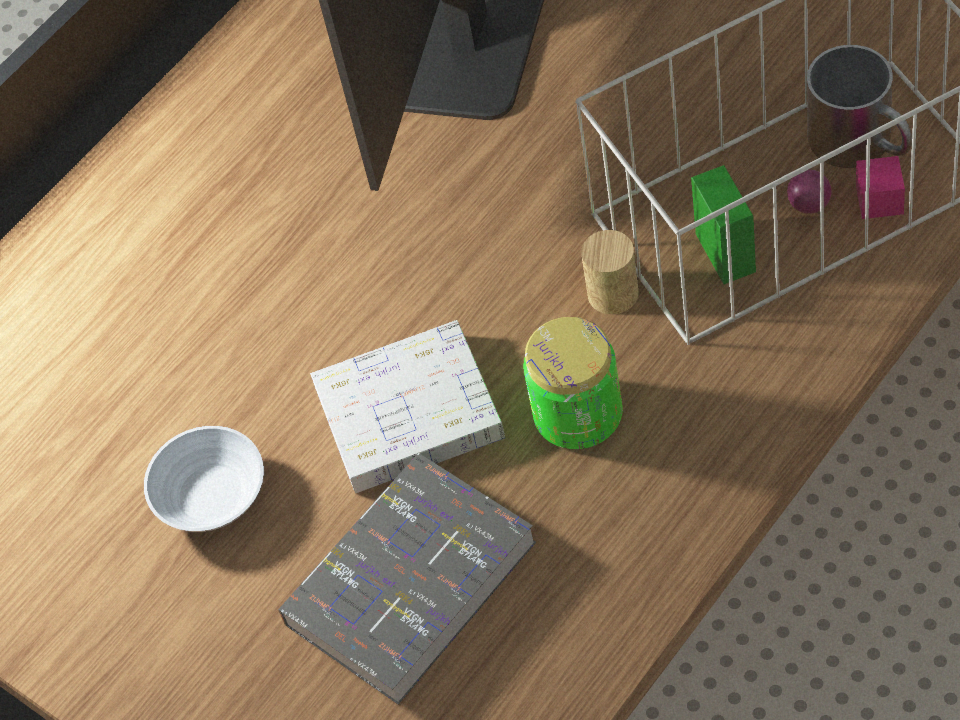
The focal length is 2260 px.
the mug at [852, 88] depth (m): 2.25
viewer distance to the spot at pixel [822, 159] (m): 2.02
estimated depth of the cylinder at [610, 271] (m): 2.12
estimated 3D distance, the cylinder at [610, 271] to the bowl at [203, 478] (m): 0.43
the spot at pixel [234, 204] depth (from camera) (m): 2.31
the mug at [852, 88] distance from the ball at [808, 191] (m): 0.14
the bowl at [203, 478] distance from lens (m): 2.12
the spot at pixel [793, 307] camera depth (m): 2.15
